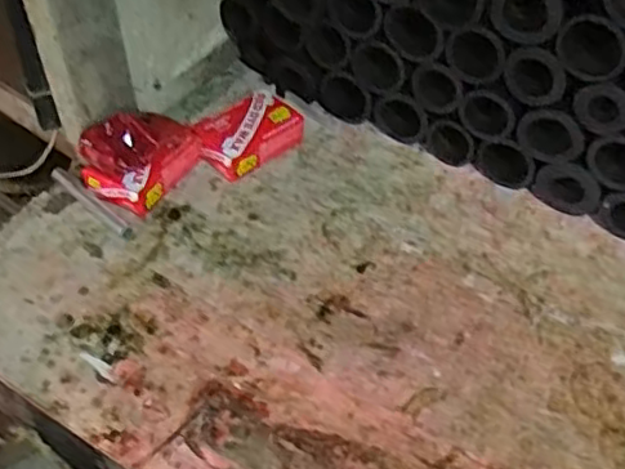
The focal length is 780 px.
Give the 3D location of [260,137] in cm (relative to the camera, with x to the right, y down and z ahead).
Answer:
(-4.7, -8.9, 71.1)

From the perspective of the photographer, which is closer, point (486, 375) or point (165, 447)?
point (165, 447)

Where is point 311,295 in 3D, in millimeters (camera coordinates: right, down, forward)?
(-1, 48, 616)

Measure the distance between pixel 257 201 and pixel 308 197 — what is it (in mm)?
46

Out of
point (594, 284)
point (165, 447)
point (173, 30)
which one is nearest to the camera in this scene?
point (165, 447)

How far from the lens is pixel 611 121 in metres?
0.610

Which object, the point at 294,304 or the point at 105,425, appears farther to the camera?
the point at 294,304

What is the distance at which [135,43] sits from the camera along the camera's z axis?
0.680 meters

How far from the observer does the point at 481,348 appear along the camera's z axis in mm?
593

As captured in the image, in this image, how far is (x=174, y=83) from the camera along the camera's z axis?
0.757m

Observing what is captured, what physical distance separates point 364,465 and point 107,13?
0.403 m

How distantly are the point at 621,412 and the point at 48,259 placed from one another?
0.456 m

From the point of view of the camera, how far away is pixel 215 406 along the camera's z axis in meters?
0.550

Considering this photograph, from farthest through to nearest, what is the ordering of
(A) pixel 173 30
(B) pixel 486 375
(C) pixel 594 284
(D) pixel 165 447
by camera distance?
(A) pixel 173 30 > (C) pixel 594 284 > (B) pixel 486 375 > (D) pixel 165 447

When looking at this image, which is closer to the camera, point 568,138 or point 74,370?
point 74,370

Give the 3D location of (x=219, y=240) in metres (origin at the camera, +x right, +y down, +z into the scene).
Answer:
(-0.079, 0.005, 0.660)

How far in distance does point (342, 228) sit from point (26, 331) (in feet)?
0.881

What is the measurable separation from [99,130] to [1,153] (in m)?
0.732

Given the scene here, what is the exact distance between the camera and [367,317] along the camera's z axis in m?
0.606

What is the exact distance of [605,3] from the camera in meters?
0.555

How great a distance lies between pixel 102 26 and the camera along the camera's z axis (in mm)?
628

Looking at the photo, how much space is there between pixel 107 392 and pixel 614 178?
43.2 cm

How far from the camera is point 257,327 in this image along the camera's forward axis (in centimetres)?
59.5
